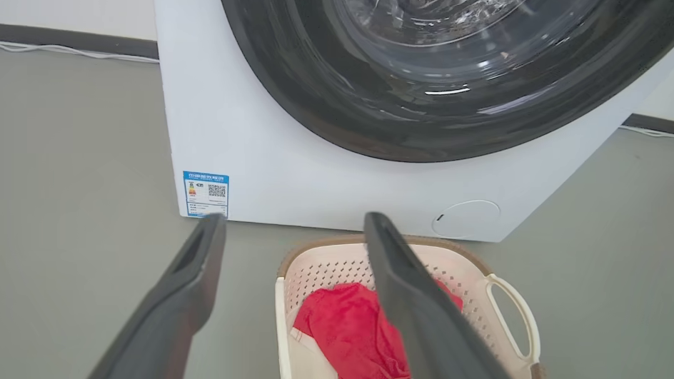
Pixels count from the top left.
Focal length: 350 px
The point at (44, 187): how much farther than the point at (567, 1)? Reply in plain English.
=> By about 7.2 in.
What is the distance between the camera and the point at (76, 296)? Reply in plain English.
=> Maybe 18.6 in.
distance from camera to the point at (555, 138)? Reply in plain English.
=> I'd estimate 20.3 in.
